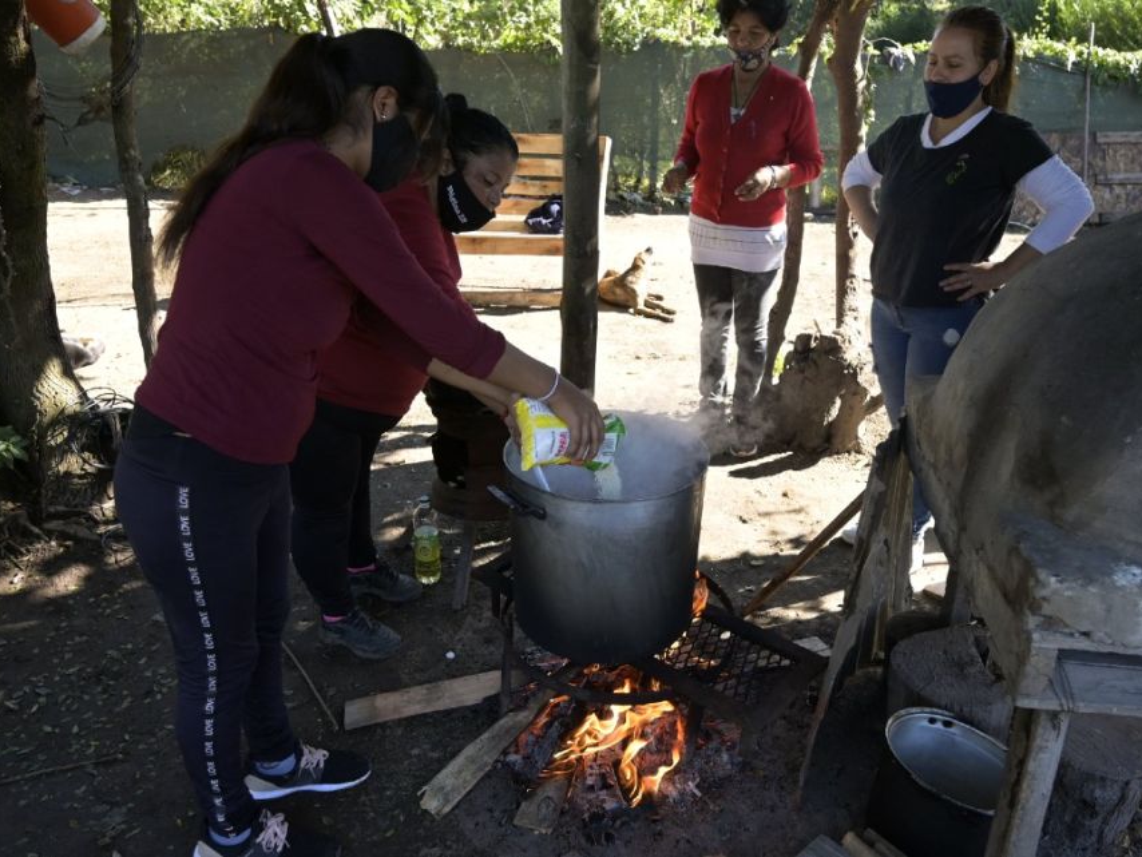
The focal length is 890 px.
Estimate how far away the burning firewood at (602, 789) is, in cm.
280.5
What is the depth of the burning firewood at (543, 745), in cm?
295.1
